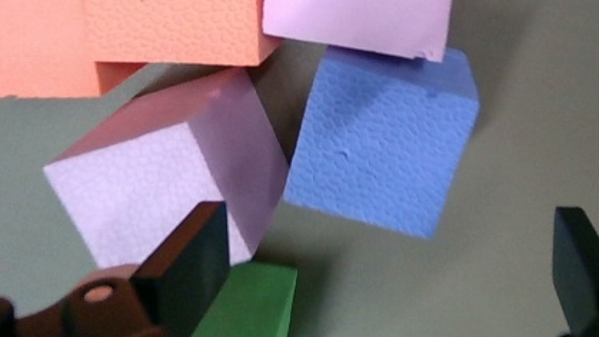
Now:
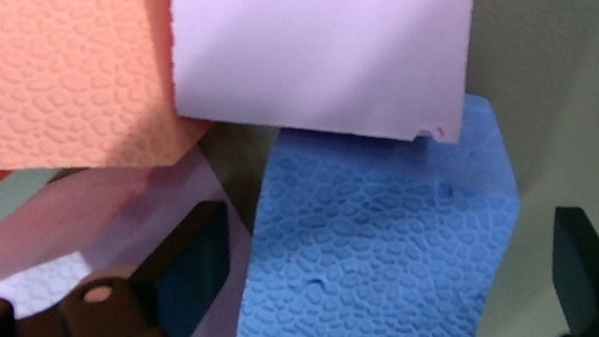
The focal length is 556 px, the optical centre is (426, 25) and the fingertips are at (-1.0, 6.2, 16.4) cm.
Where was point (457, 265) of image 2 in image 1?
[436, 146]
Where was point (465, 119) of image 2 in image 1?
[447, 52]
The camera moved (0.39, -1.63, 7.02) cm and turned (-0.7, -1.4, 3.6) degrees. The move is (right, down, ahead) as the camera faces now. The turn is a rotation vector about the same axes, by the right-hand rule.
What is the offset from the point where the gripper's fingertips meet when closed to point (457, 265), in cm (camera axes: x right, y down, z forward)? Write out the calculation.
Match in image 1: (436, 146)
Lens distortion: small
Without the rotation = (436, 146) rotated by (0.7, 1.4, -3.6) degrees = (457, 138)
Shift in y = 138 - 265 = -127 px
Pixels from centre = 138 - 25 = 113 px
Depth = (focal length · move down - pixels from centre · move ahead) / shift = (556 · (-1.63) - 113 · 7.02) / (-127) = (-906.28 - 793.26) / (-127) = -1699.54 / (-127) = 13.4 cm
Right of the camera = (x - centre x) · depth / focal length = (457 - 426) · 13.4 / 556 = 0.7 cm
Down from the camera = (y - centre y) · depth / focal length = (265 - 25) · 13.4 / 556 = 5.8 cm
From the fingertips = (right, down, depth) - fingertips = (0.7, 5.8, 13.4) - (-1.0, 6.2, 16.4) = (1.7, -0.4, -3.0) cm
Between the fingers? maybe
